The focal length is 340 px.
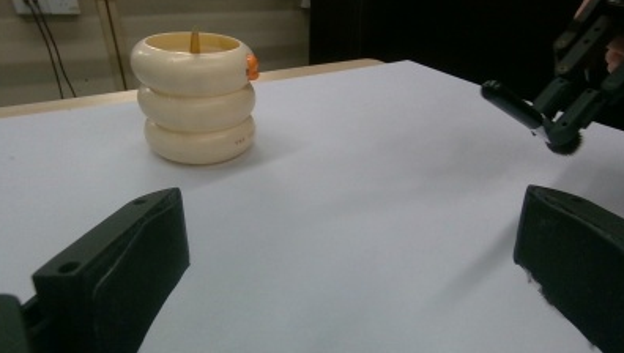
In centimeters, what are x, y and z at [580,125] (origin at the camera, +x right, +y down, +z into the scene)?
(18.6, -3.5, 23.2)

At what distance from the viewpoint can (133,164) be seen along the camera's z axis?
30.8 cm

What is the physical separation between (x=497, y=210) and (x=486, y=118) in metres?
0.225

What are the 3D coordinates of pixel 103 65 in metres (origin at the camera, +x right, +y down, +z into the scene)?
(-0.806, -0.429, 1.322)

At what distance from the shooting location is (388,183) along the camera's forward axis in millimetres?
318

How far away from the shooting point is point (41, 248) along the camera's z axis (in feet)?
0.723

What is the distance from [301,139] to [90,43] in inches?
50.21

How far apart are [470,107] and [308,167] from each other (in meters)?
0.313

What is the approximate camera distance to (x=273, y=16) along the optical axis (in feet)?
5.744

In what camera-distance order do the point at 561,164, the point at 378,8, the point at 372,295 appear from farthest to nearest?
the point at 378,8 → the point at 561,164 → the point at 372,295

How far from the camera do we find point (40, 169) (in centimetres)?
29.0

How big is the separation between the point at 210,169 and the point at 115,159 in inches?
3.40

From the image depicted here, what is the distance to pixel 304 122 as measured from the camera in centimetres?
41.4

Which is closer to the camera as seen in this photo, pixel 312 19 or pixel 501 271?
pixel 501 271

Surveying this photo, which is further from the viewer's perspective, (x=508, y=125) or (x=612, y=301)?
(x=508, y=125)

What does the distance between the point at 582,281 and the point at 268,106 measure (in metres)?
0.411

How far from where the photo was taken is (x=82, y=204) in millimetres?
258

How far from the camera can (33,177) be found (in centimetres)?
28.0

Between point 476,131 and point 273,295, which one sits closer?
point 273,295

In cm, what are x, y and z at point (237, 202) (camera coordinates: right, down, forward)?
(-6.0, 2.1, 27.6)

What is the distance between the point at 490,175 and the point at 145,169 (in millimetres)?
333

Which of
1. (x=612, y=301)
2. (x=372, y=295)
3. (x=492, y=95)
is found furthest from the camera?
(x=372, y=295)

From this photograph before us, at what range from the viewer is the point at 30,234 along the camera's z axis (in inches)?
9.04
